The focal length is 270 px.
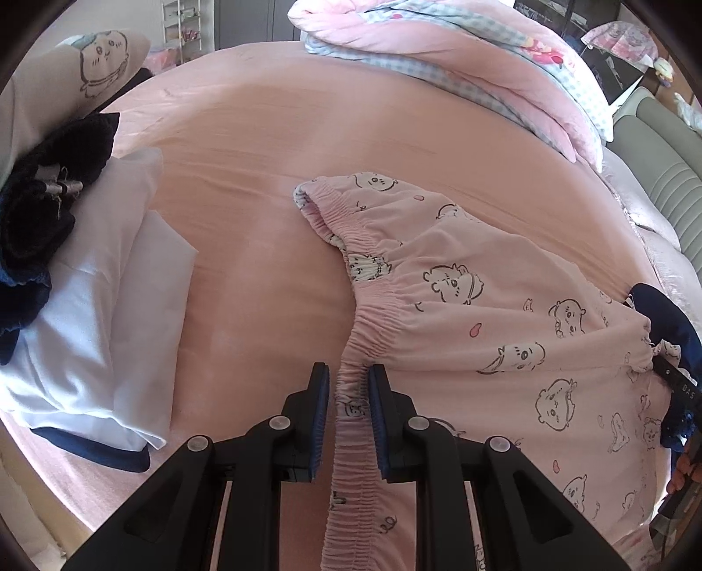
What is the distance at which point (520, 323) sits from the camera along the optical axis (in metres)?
0.14

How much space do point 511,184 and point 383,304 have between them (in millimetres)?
289

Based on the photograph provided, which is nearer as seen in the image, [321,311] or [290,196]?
[321,311]

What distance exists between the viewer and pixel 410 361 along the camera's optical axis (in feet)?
0.44

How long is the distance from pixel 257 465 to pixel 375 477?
7.0 centimetres

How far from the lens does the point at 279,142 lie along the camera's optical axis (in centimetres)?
24.7

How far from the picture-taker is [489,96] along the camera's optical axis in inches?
17.08

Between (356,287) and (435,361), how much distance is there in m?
0.06

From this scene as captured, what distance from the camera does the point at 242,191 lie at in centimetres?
19.8

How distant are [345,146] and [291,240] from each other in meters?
0.15

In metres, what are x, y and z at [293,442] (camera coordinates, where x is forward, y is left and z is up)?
(0.072, 0.018, -0.047)

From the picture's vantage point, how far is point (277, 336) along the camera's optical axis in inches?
5.44

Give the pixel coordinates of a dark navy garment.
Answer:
(39, 219)

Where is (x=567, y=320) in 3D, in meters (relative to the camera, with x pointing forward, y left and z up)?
(0.145, -0.158, -0.021)

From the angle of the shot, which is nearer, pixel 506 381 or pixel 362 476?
pixel 362 476

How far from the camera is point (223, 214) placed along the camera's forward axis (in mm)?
181

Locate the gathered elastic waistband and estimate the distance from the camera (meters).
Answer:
[355,439], 0.107 meters

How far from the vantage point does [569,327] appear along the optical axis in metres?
0.14

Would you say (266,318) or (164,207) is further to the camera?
(164,207)
